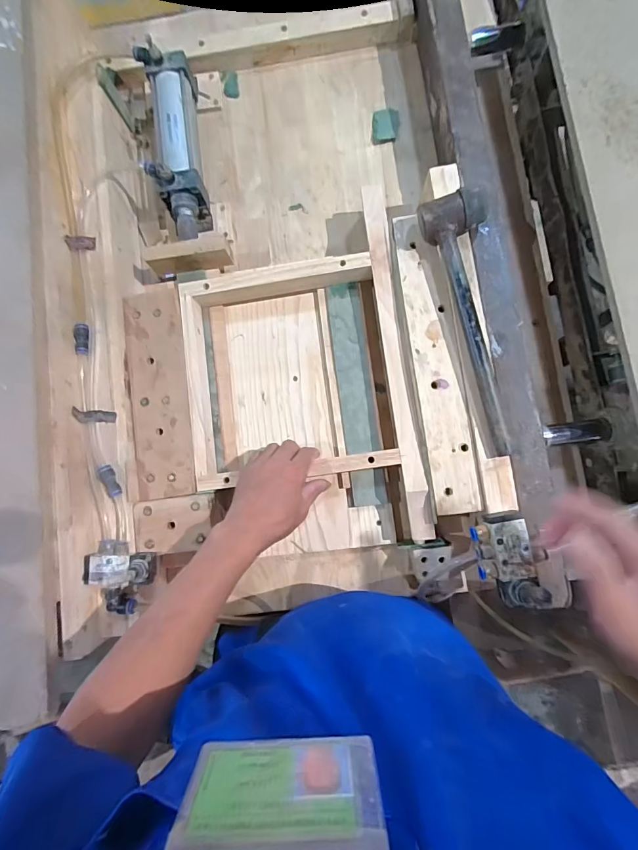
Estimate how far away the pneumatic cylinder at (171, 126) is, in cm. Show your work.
Opposite edges: (160, 51), (180, 241)
Actual size ~ 28.2 cm
Size in pixels = sqrt((180 - 160)**2 + (241 - 51)**2) = 191 px
Focal length ~ 410 px
Depth = focal length * actual size / size in pixels = 410 * 28.2 / 191 = 60.5 cm
